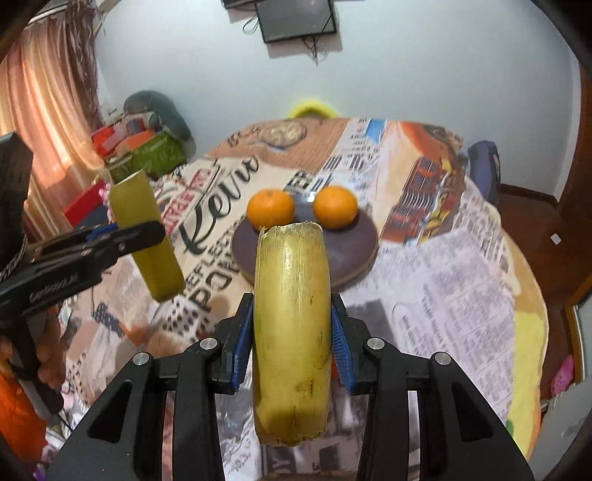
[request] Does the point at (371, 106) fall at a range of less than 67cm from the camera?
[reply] no
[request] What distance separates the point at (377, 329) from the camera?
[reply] around 20.9cm
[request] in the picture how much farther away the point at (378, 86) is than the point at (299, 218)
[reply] around 61.9cm
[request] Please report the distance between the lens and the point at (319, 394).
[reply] around 8.4cm
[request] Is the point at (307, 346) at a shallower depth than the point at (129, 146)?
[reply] yes
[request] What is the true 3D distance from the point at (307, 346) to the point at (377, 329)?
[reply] around 15.4cm
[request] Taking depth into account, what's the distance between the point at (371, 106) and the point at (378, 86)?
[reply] around 13.8cm
